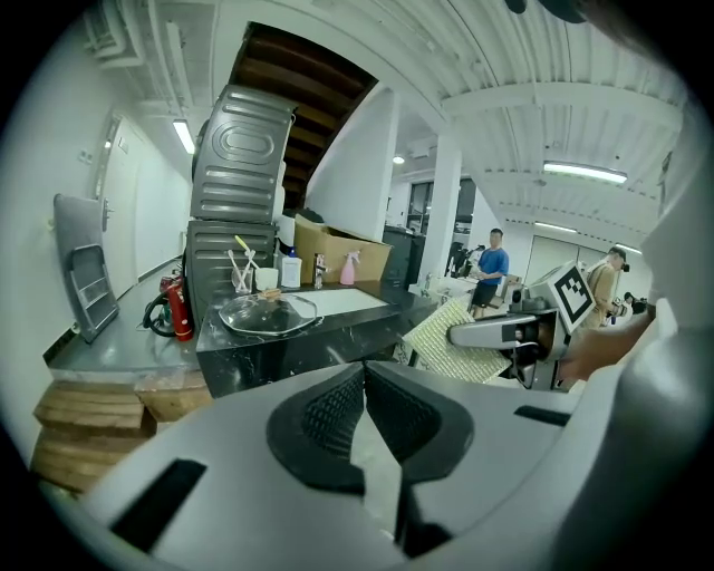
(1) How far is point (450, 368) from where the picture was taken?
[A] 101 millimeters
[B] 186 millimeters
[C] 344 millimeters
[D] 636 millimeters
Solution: B
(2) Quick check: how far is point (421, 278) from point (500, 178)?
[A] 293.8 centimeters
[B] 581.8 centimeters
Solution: A
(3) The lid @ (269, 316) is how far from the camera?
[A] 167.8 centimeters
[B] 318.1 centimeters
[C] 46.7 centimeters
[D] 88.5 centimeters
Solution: C
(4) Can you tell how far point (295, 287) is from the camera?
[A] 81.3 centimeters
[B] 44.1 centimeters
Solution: A
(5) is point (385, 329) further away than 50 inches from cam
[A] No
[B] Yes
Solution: A
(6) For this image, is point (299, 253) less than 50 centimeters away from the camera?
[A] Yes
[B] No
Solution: B
